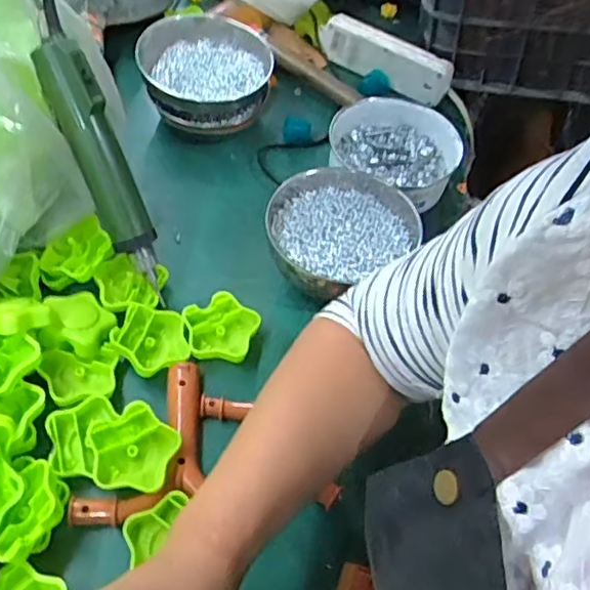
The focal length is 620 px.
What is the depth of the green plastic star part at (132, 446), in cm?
49.6
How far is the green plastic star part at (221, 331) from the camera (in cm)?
58.3
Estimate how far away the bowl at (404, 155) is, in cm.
70.8
